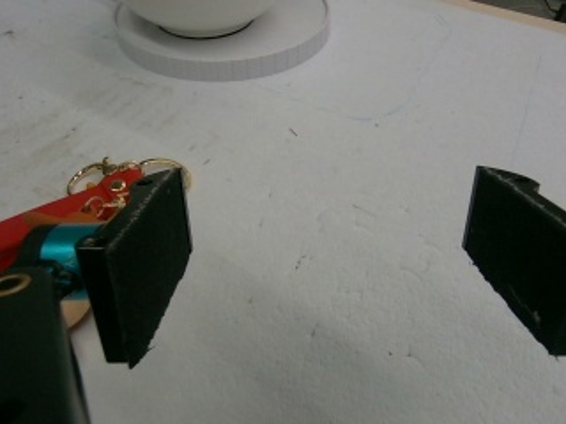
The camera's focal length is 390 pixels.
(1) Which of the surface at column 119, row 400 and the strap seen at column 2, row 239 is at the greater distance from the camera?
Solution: Farther: the strap seen at column 2, row 239
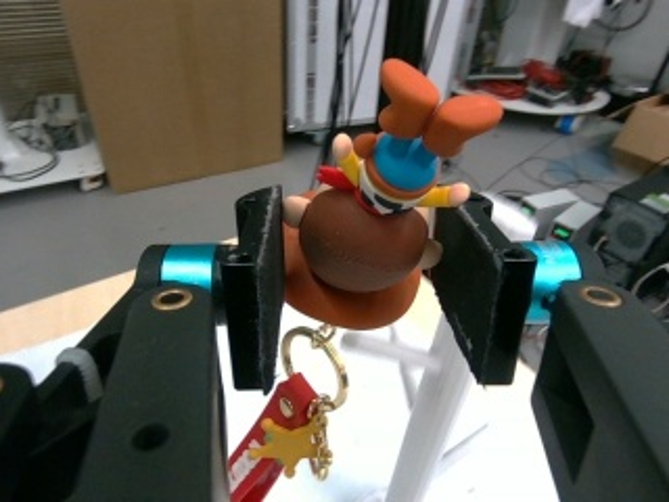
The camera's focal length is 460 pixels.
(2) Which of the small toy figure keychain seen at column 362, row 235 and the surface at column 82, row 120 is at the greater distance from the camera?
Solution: Farther: the surface at column 82, row 120
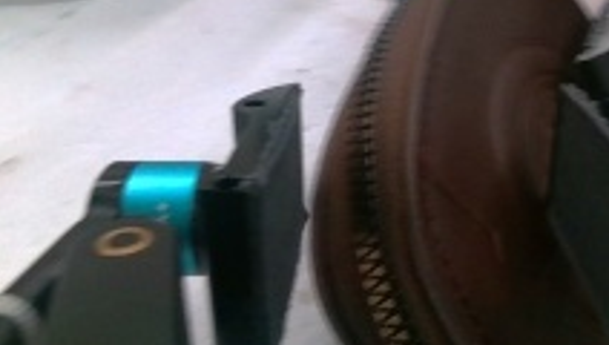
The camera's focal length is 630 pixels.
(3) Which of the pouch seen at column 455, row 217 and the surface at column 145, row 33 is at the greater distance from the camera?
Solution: Farther: the surface at column 145, row 33
